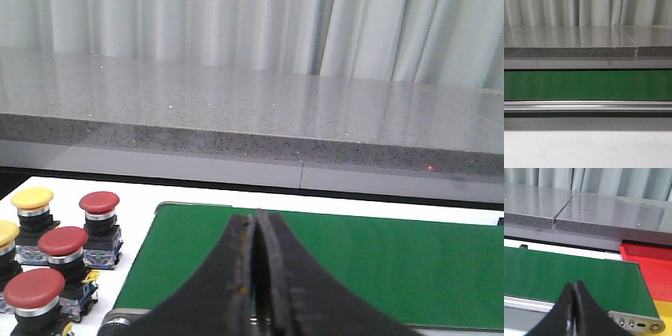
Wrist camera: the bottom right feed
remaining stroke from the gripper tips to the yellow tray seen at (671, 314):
17.4 centimeters
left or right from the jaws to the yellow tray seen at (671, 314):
right
